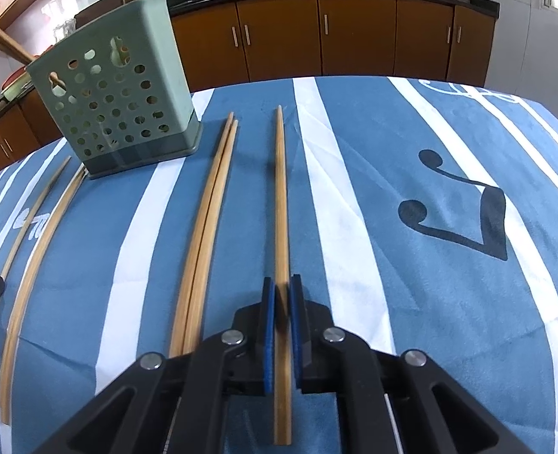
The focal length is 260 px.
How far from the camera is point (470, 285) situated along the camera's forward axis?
0.378ft

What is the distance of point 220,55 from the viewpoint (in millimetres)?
1053

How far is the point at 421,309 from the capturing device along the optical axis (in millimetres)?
113

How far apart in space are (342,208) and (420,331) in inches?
3.38

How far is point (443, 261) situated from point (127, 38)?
0.812ft

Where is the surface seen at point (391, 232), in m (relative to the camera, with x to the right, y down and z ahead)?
(0.065, 0.003, 0.144)

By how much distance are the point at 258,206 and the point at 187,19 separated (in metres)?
1.242

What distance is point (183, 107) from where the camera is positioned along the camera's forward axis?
19.5 cm

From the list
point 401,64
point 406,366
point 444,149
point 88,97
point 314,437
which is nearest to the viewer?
point 406,366

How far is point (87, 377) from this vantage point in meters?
0.103

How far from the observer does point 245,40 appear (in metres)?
1.010

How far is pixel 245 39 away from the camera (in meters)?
1.002

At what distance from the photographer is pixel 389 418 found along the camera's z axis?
0.044m

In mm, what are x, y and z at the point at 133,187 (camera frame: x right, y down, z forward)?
(-124, -33, 199)

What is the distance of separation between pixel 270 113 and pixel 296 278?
0.186 m

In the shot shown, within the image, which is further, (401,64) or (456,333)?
(401,64)

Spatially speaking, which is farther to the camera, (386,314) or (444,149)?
(444,149)

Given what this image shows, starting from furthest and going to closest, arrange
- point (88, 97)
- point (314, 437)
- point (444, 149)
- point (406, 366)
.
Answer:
point (444, 149) → point (88, 97) → point (314, 437) → point (406, 366)

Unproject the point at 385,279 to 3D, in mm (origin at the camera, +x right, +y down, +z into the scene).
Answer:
(55, 27, 126)

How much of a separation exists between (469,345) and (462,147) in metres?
0.179

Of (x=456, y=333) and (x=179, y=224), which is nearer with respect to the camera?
(x=456, y=333)

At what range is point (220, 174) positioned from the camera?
7.27 inches

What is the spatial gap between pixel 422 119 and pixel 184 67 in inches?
48.99
